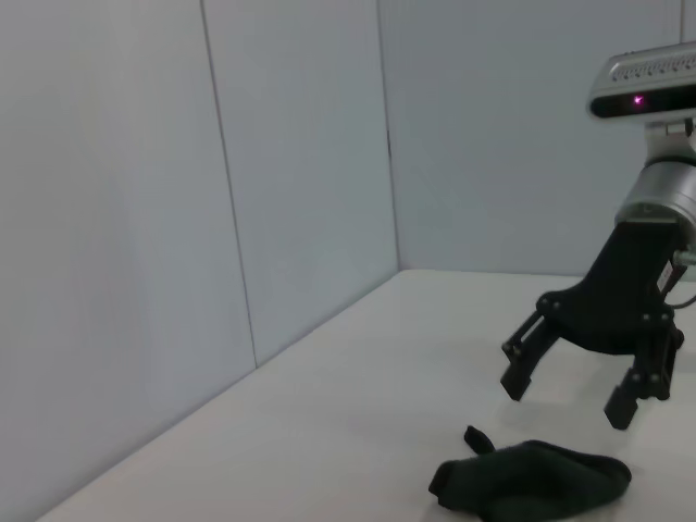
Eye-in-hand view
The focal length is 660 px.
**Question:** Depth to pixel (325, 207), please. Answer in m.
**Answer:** 0.836m

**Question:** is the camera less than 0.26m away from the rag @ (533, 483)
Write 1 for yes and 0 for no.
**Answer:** 0

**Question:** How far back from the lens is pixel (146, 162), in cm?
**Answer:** 57.7cm

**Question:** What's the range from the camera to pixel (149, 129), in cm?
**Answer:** 57.8cm

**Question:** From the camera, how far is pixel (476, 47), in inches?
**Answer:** 34.9in

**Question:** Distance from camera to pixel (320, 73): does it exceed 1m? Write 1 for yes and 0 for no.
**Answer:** 0

